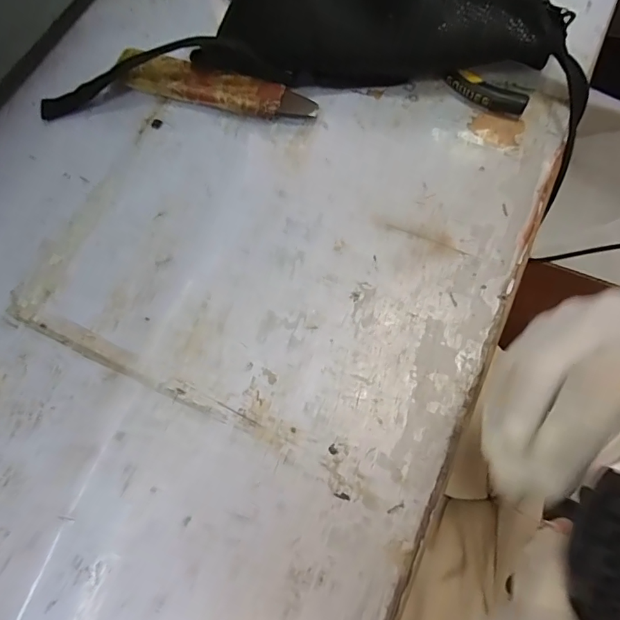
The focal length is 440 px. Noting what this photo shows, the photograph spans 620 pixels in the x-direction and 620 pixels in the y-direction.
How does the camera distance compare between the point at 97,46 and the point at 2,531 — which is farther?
the point at 97,46

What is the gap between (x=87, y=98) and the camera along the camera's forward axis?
15.61 inches

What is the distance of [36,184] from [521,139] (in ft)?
1.334

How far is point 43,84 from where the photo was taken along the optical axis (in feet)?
1.351

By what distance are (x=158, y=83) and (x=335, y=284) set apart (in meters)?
0.239

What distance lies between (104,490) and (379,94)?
14.86 inches

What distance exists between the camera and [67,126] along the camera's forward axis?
0.391 meters

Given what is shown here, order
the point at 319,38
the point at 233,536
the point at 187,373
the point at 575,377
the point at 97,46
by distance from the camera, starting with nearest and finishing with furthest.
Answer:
the point at 575,377 < the point at 233,536 < the point at 187,373 < the point at 319,38 < the point at 97,46

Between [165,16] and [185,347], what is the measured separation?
344 millimetres

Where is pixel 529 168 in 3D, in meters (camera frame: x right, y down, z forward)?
(0.176, -0.113, 0.356)

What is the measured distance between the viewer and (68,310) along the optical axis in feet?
1.098

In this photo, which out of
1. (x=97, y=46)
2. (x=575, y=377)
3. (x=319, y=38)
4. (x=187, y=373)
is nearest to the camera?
(x=575, y=377)

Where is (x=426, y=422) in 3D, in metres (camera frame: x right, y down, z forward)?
(0.077, 0.075, 0.295)

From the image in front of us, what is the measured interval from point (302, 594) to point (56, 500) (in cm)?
16.8

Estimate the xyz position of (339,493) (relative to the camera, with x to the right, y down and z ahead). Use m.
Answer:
(0.019, 0.117, 0.284)

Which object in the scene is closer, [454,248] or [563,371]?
[563,371]

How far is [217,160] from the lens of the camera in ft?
1.226

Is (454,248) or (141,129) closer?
(454,248)

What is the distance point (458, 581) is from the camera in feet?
1.394

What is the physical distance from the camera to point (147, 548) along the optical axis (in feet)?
0.912

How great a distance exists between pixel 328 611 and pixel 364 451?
3.70 inches

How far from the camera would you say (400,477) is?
0.285m

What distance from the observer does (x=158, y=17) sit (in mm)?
438
